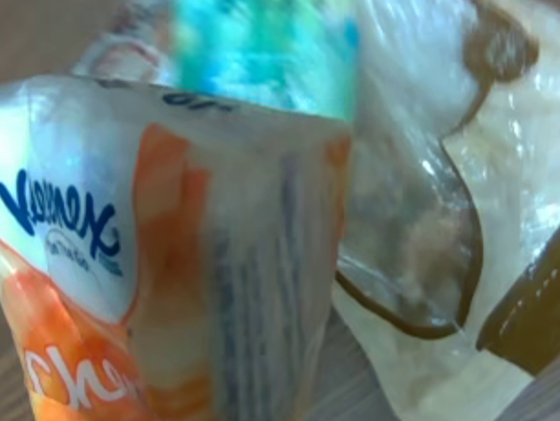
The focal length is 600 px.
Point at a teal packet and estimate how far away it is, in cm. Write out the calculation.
Position in the image: (266, 24)
Endpoints: (174, 39), (358, 48)
Size in pixels = √((358 − 174)² + (48 − 39)²) = 184 px
Real size ≈ 5.1 cm
Depth = focal length × real size ÷ size in pixels = 600 × 5.1 ÷ 184 = 16.6 cm
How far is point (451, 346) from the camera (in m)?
0.214
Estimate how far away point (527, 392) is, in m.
0.253
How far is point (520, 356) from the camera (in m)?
0.236
